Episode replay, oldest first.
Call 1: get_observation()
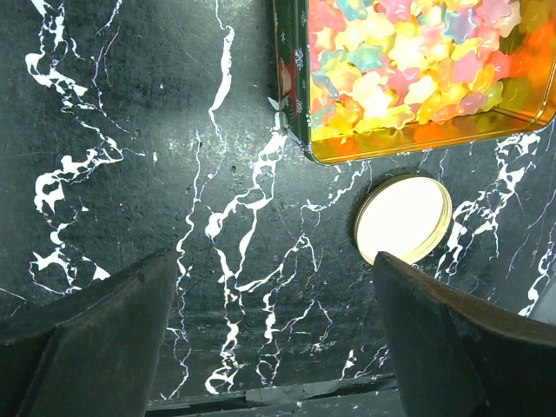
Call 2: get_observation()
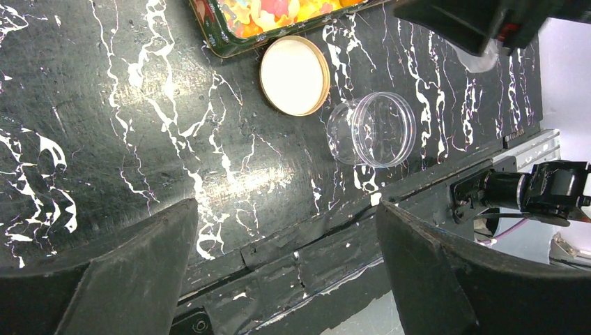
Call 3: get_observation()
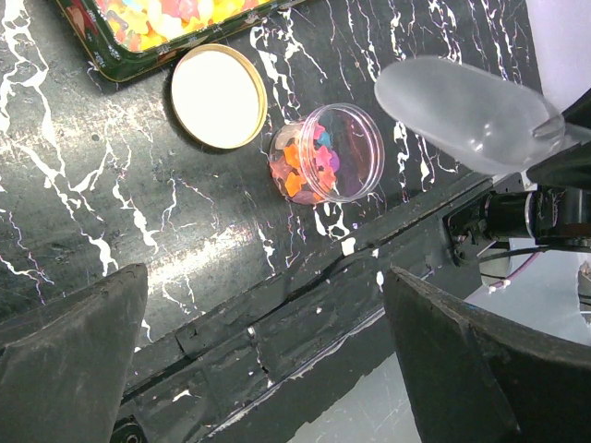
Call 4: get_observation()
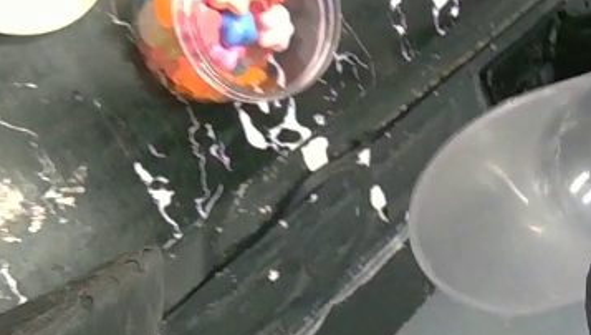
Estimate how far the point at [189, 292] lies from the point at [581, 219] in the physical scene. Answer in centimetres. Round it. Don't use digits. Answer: Twenty-five centimetres.
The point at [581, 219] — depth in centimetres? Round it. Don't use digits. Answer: Nineteen centimetres.
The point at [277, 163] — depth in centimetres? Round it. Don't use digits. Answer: Forty-two centimetres.
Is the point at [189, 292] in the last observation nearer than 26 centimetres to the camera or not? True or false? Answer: False.
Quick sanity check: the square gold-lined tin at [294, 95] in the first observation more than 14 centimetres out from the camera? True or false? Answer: True.
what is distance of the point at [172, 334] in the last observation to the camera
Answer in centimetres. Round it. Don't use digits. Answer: Thirty-eight centimetres.
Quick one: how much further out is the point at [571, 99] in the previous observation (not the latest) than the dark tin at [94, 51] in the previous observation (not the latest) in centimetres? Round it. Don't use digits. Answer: Forty-three centimetres.
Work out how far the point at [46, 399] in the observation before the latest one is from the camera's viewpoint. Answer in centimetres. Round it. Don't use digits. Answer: Eight centimetres.
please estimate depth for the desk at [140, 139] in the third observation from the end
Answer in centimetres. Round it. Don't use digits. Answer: Twenty-six centimetres.
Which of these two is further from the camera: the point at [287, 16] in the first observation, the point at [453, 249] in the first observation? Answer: The point at [453, 249] in the first observation.
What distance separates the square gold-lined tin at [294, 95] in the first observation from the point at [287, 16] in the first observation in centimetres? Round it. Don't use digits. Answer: Four centimetres.
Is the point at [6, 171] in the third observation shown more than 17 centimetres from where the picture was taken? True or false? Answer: True.
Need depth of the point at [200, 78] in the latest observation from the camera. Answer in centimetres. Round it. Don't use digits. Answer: Thirty-five centimetres.
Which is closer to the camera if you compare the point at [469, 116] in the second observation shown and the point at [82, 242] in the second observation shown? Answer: The point at [82, 242] in the second observation shown.
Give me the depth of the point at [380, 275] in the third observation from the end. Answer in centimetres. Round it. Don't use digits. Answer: Forty-two centimetres.
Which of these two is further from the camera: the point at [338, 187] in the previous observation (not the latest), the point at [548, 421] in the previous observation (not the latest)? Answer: The point at [338, 187] in the previous observation (not the latest).
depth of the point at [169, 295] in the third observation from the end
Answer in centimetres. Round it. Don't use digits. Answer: Twelve centimetres.
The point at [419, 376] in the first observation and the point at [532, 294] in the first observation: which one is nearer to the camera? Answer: The point at [419, 376] in the first observation.
